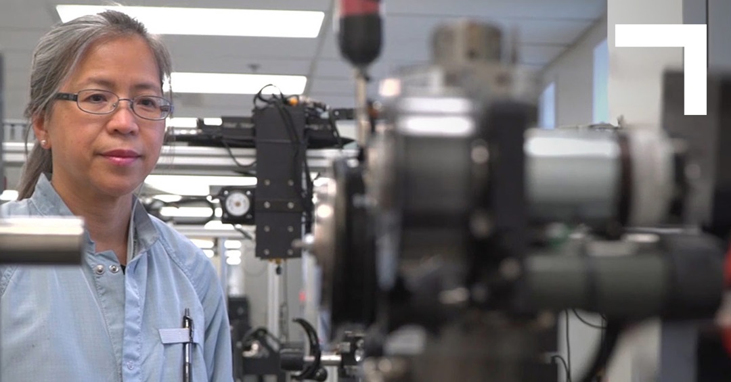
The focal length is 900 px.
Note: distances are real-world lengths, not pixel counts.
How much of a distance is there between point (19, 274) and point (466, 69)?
88cm

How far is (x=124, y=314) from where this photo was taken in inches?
48.7

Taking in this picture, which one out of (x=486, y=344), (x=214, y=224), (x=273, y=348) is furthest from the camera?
(x=214, y=224)

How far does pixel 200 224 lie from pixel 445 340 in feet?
10.7

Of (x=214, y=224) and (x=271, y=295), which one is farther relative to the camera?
(x=214, y=224)

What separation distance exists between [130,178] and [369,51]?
2.39 feet

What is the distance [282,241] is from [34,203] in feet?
3.84

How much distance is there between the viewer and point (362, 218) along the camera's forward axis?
533 mm

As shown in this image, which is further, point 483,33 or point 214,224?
point 214,224

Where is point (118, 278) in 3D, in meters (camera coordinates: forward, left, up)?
(1.26, 0.35, -0.12)

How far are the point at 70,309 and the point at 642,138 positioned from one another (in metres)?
0.90

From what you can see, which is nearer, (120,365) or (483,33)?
(483,33)

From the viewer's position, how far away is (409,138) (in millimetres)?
475

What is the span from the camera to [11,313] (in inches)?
45.7

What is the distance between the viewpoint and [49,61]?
50.6 inches

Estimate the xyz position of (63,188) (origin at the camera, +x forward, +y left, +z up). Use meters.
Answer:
(1.27, 0.43, 0.00)

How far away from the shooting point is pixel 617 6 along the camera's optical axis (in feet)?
7.43

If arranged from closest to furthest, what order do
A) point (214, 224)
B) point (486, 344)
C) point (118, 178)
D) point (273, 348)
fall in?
point (486, 344)
point (118, 178)
point (273, 348)
point (214, 224)

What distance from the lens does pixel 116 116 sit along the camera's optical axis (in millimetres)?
1187

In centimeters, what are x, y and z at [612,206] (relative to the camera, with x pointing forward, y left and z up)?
(52, -14, -1)

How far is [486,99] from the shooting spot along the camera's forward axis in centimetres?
49

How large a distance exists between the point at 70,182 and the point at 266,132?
1.18m

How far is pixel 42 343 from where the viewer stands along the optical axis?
1.16m
